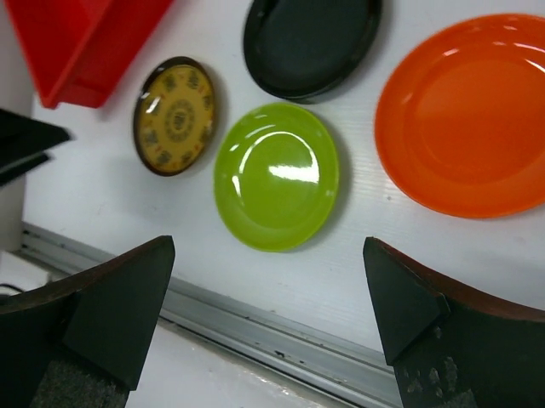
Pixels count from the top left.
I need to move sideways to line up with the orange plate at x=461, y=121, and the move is 148 millimeters right.
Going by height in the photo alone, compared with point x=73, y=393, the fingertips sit higher.
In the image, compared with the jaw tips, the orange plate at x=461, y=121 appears higher.
